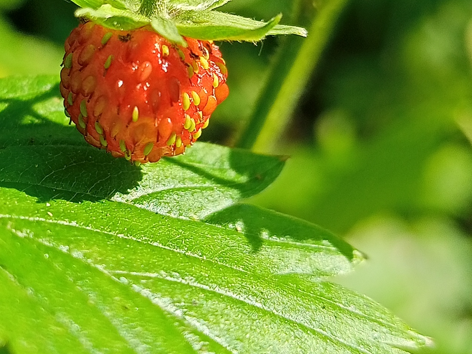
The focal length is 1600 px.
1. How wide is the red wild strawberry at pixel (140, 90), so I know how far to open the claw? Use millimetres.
11 millimetres
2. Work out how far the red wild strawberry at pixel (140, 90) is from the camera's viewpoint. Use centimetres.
11.1 centimetres
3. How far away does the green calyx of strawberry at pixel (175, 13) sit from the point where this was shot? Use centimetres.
11.6 centimetres
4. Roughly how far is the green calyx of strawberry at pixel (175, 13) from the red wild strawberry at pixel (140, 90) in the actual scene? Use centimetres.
0.7 centimetres
